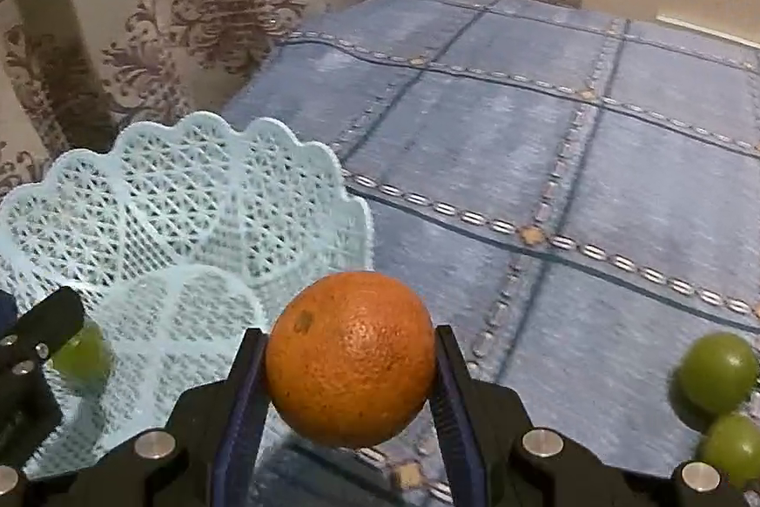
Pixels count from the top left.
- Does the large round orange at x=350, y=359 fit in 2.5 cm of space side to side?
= no
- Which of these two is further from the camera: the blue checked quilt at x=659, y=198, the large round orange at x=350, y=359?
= blue checked quilt
